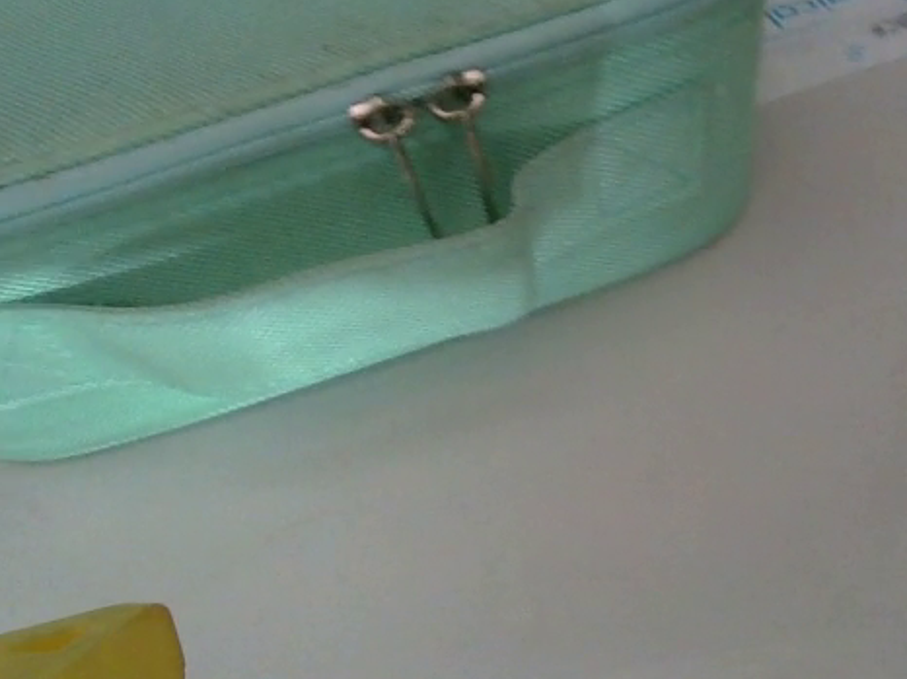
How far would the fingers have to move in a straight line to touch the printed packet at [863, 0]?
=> 28.2 cm
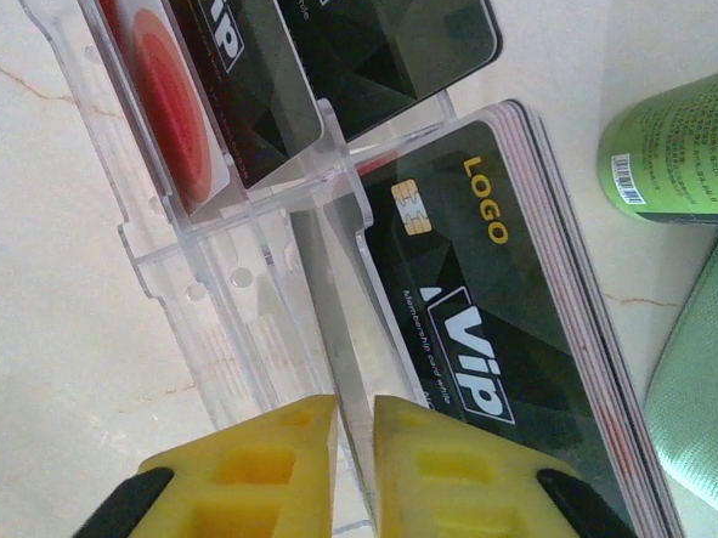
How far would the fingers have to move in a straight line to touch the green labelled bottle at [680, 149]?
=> 12.5 cm
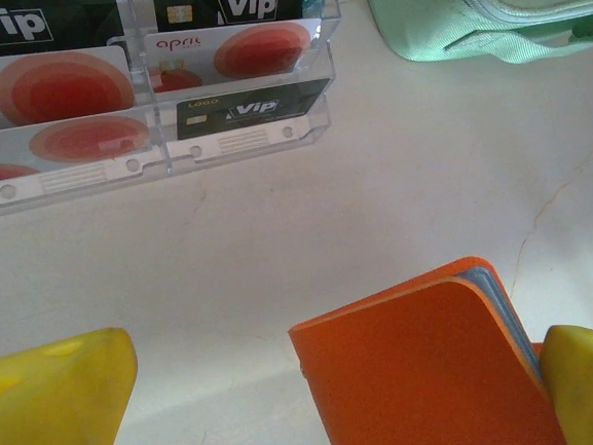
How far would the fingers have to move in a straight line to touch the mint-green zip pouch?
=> 22.4 cm
